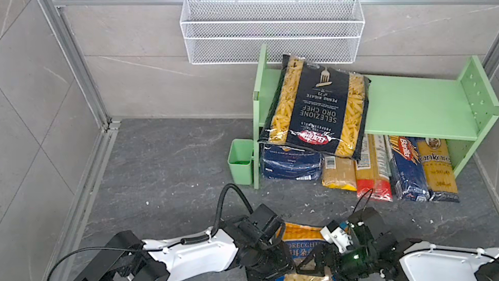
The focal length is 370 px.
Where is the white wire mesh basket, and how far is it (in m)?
(223, 37), 0.897 m
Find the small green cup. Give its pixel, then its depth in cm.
(240, 155), 108.9 cm
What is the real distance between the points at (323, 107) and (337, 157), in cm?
11.1
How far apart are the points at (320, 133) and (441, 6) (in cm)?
52.8
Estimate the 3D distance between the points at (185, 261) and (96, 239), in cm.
54.6
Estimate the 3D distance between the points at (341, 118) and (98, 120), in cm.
83.7
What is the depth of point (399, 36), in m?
1.03
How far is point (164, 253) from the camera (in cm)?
51.3
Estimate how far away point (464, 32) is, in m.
1.03
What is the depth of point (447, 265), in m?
0.57
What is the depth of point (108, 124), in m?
1.25
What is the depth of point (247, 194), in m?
1.04
